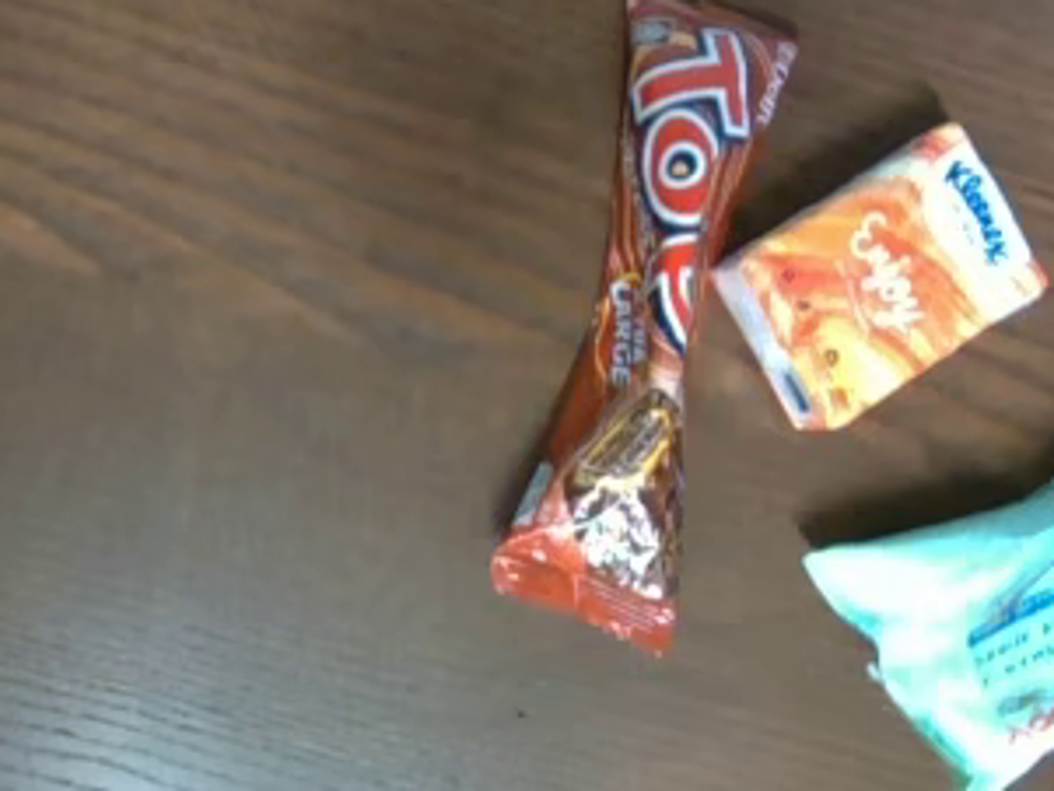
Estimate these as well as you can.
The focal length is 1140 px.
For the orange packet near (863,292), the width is 50 mm.
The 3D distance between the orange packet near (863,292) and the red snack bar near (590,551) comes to 99 mm.
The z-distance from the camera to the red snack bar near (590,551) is 300 mm.
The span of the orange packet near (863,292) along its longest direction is 76 mm.
